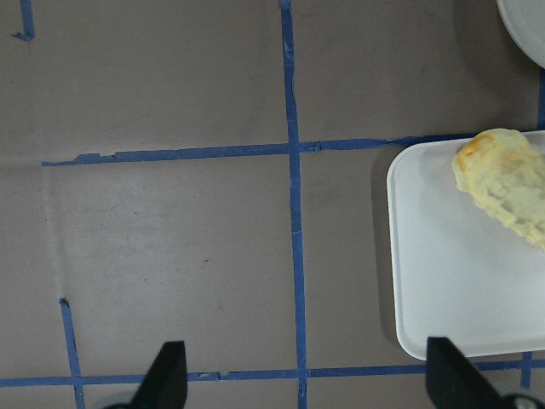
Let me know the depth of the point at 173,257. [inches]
15.9 inches
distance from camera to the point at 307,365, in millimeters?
420 millimeters
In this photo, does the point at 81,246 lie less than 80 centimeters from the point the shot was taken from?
yep
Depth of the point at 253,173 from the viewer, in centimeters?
38.8 centimeters
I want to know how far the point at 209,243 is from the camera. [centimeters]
40.1 centimeters
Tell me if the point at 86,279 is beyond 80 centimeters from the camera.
nope
